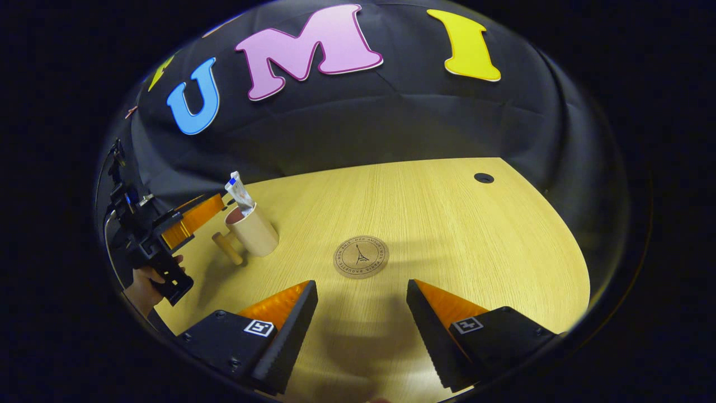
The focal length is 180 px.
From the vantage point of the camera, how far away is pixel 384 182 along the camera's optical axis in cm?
46.4

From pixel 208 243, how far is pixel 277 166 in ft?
1.241

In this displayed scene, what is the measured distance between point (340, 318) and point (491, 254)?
0.809 feet

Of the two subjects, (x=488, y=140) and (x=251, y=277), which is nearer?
(x=251, y=277)

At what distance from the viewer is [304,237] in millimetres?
352

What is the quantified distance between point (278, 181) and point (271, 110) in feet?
1.024

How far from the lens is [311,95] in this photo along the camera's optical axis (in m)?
0.366

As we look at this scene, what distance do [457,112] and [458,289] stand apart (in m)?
0.475

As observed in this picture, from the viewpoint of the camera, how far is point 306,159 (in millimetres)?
550

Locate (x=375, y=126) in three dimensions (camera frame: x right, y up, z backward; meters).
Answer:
(0.045, 0.245, -0.444)

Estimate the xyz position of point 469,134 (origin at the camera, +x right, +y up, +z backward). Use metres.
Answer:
(0.326, 0.239, -0.416)

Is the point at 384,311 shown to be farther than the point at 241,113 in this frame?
No

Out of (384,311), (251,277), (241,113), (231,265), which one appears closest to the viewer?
(384,311)

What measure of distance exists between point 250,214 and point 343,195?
23.6 cm

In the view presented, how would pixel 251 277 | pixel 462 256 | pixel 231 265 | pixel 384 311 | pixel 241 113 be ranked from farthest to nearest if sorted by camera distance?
pixel 241 113
pixel 231 265
pixel 251 277
pixel 462 256
pixel 384 311

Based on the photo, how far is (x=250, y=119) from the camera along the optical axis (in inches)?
16.13

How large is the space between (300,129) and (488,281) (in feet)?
1.889

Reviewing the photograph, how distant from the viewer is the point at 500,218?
0.267 metres

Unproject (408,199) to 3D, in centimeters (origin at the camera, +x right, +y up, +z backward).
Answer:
(10.9, 1.7, -38.3)

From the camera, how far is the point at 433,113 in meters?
0.392

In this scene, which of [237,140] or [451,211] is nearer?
[451,211]

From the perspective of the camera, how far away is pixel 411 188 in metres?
0.413

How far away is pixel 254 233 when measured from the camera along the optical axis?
295mm
